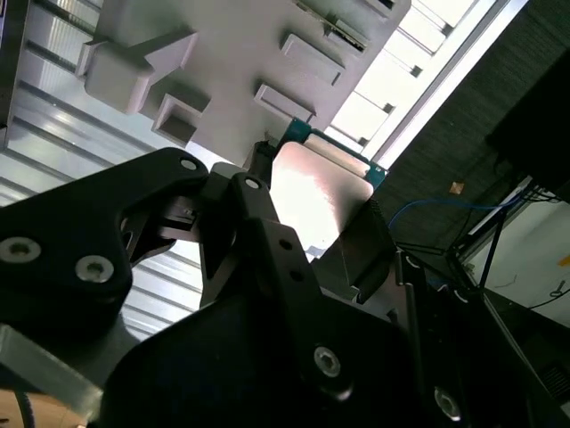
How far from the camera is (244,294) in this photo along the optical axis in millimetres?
80

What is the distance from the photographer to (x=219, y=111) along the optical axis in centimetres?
33.3

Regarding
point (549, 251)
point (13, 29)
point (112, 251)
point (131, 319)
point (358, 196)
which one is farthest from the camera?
point (549, 251)

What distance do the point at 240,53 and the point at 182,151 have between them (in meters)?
0.23

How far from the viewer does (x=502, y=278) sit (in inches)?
53.24

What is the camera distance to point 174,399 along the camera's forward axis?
0.05 m

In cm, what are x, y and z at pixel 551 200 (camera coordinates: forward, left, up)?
(113.8, -87.4, 4.0)

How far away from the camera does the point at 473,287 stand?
114.3 cm

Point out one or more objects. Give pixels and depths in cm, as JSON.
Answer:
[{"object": "grey holder plate", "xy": [223, 53], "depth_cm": 30.5}, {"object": "cpu", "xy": [322, 189], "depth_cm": 14.6}]

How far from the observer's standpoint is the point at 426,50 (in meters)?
0.31

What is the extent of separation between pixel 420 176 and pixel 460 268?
13.88 inches

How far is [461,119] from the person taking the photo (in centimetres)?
115.0

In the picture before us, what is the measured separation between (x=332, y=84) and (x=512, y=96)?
107.5 cm

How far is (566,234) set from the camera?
1.23 metres

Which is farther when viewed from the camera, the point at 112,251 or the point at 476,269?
the point at 476,269

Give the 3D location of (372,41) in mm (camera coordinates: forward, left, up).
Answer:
(299, -76, 146)

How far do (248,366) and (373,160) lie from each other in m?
0.33

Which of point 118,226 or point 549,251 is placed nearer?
point 118,226
